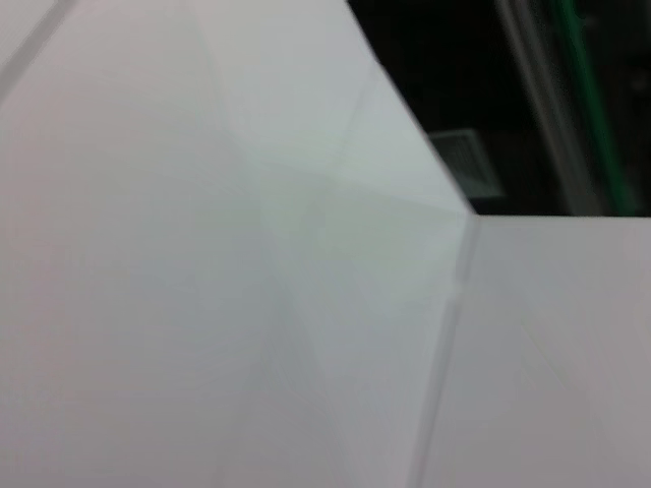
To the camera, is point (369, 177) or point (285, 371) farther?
point (369, 177)

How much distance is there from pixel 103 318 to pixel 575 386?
715 mm

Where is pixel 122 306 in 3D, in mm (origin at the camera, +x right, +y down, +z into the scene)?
(-181, 55, 575)

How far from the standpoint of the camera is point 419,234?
1016 mm

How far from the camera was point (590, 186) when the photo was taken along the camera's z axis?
8.833 ft

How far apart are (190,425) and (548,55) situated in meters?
2.098

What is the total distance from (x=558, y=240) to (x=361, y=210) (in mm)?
429

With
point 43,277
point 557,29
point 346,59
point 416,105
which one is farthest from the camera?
point 416,105

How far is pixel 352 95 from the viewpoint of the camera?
889 millimetres

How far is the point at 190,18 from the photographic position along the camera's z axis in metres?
0.655

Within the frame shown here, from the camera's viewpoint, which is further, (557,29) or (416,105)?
(416,105)

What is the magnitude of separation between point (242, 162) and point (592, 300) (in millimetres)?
641

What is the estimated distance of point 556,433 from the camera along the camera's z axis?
918 mm

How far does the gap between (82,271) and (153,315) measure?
8.8cm

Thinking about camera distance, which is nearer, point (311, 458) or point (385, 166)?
point (311, 458)

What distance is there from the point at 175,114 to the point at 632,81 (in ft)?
7.639

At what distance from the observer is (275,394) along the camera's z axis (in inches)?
28.67

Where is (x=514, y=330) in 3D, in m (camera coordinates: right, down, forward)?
(0.327, 0.140, 1.042)

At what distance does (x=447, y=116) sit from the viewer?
2897 millimetres

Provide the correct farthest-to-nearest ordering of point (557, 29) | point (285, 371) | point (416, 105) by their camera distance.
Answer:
point (416, 105) → point (557, 29) → point (285, 371)

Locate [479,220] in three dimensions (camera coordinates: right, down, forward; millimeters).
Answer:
(310, -53, 1196)

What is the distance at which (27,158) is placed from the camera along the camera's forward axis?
0.507 meters

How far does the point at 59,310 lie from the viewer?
524 mm
